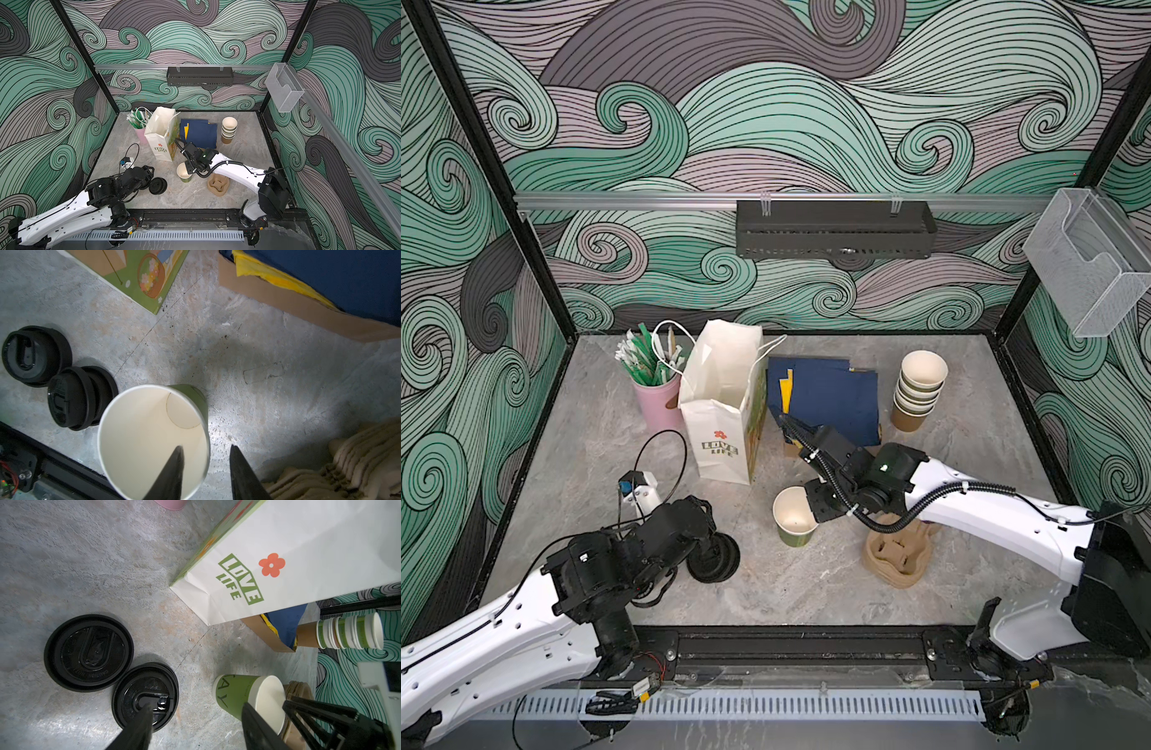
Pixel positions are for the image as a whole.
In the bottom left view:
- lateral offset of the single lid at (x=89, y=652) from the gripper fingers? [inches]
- left by 4.9 in
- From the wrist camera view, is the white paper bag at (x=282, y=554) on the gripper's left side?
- no
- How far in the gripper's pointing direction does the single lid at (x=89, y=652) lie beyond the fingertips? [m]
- approx. 0.075 m
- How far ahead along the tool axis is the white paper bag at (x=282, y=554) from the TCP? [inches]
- approx. 3.7 in
